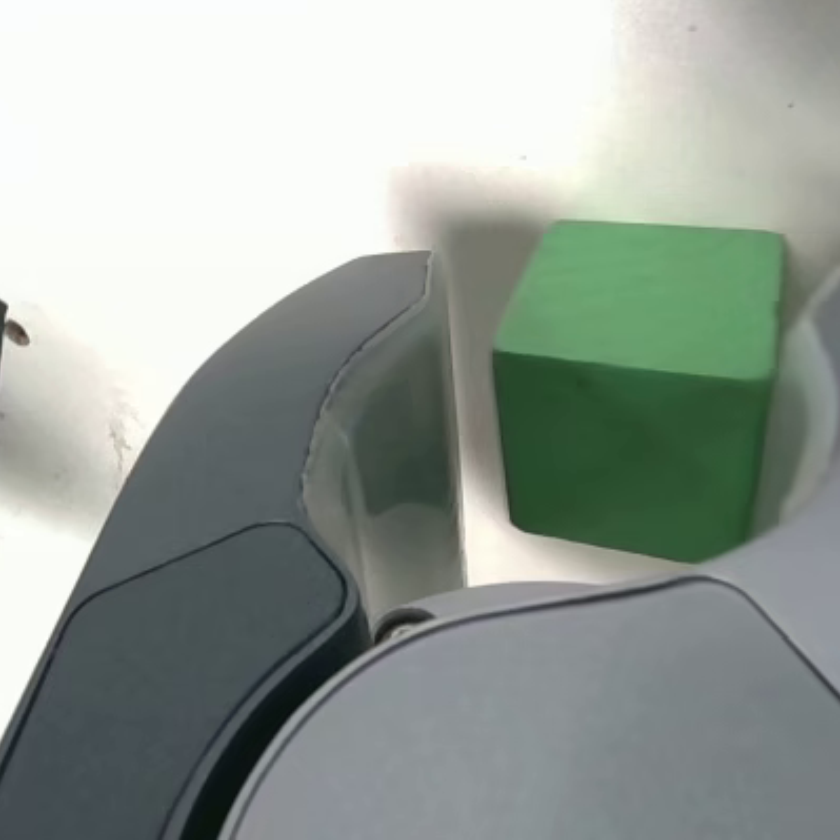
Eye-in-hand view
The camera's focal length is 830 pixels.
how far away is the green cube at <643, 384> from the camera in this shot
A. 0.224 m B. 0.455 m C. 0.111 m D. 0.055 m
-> C
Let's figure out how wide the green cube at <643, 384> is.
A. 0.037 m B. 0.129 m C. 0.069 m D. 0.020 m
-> A
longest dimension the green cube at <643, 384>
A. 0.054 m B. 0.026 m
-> A
